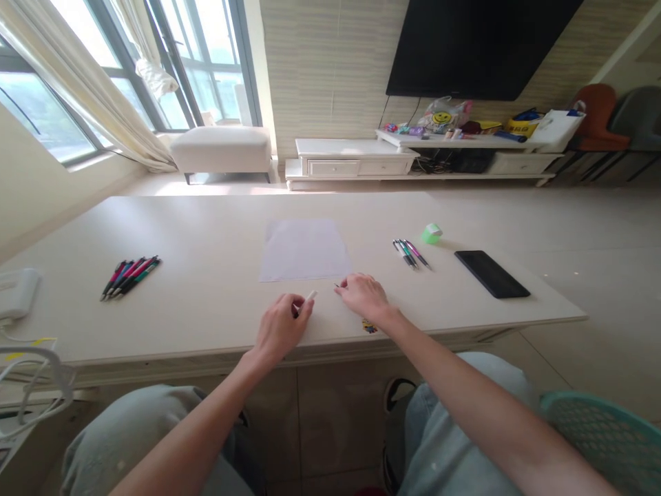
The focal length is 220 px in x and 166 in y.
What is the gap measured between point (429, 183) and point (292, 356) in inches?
83.96

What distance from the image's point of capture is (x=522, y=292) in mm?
476

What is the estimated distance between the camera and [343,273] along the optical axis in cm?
50.8

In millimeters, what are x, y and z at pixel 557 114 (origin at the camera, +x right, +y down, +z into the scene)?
(1635, -1286, 1619)

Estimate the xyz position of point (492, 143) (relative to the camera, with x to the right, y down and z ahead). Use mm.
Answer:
(1231, -1058, 1696)

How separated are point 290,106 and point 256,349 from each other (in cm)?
204.9

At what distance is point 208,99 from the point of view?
3.166 m

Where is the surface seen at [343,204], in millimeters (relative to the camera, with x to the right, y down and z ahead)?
(110, -497, 1882)

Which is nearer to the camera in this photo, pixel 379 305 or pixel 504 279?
pixel 379 305

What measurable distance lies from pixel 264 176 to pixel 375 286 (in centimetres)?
177.8

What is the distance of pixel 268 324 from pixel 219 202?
1.540 m

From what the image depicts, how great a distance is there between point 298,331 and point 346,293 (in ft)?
0.383

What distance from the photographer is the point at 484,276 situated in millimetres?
502

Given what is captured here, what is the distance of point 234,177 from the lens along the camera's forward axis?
1783mm

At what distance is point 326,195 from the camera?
178.9cm

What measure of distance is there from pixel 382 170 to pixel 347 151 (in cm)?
33.1

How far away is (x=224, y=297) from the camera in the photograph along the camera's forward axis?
5.529 feet

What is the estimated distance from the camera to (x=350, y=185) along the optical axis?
6.068ft

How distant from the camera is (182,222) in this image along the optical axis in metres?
1.562
